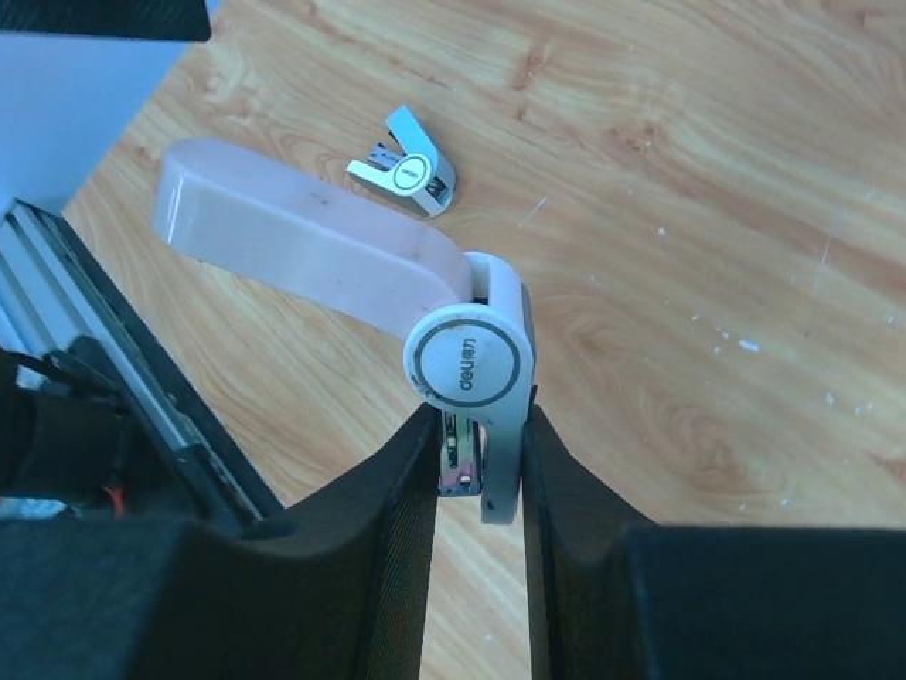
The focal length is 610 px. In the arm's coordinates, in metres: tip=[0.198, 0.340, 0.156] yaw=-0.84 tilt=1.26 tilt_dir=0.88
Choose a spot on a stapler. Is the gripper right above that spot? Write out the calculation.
Stapler: pixel (337, 241)
Where the gripper would land: (482, 416)
Error right in the image ≈ -0.002 m
Error up in the image ≈ 0.020 m
Image right, in the arm's axes = (cos(yaw), sin(yaw)) = (cos(-0.84), sin(-0.84)) = (0.667, -0.745)
Image up, in the arm's axes = (-sin(yaw), cos(yaw)) = (0.745, 0.667)
Move = error right · image right + error up · image up = -0.002 · (0.667, -0.745) + 0.020 · (0.745, 0.667) = (0.014, 0.015) m
New position = tip + move = (0.198, 0.340) + (0.014, 0.015) = (0.212, 0.355) m
Length of the move = √(0.014² + 0.015²) = 0.021 m
Lined up (within 0.02 m)? 0.021 ≥ 0.02, so no
